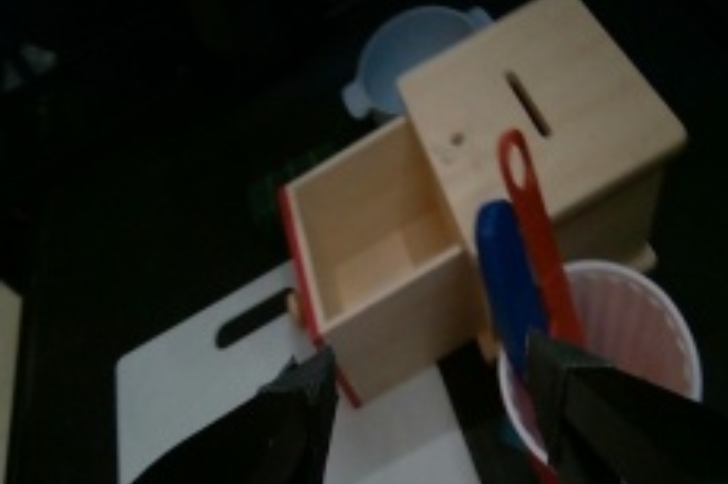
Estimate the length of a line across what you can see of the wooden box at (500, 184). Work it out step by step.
Real size: about 26.4 cm
Endpoints: (302, 300), (655, 95)
Size in pixels = sqrt((655 - 302)^2 + (300 - 95)^2) = 408 px
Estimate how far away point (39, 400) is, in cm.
50.0
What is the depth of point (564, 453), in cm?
12.2
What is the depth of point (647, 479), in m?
0.09
